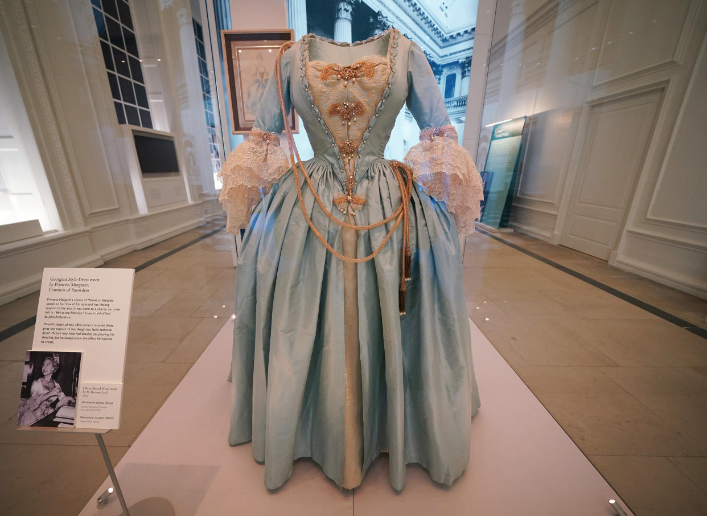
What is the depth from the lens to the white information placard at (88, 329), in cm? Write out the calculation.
Opposite edges: (93, 268), (77, 429)
True size across the view ≈ 39.1 cm
Size in the image = sqrt((93 - 77)^2 + (429 - 268)^2) = 162 px
Focal length ≈ 280 px
Depth = focal length * true size / size in the image = 280 * 39.1 / 162 = 67.6 cm
